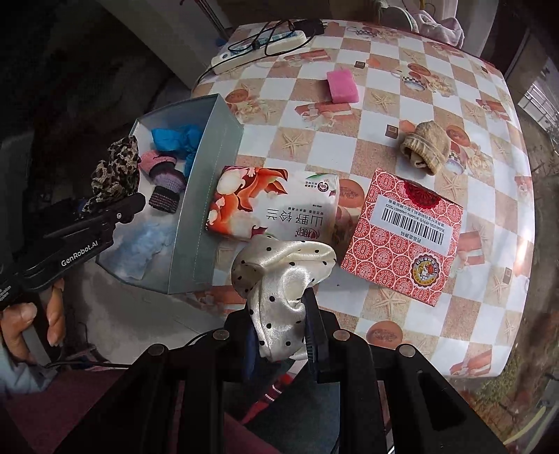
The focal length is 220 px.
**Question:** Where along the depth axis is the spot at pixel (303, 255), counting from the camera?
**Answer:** The depth is 12.1 centimetres.

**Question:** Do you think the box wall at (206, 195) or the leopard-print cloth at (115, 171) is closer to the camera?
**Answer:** Going with the leopard-print cloth.

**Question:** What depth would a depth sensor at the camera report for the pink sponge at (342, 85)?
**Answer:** The camera is 28.7 centimetres from the pink sponge at (342, 85).

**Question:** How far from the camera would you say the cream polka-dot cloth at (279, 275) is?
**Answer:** Close to 10.9 centimetres.

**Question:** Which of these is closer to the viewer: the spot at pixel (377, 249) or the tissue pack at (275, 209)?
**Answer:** I'd say the spot at pixel (377, 249).

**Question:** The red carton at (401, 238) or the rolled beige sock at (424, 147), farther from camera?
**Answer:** My answer is the rolled beige sock.

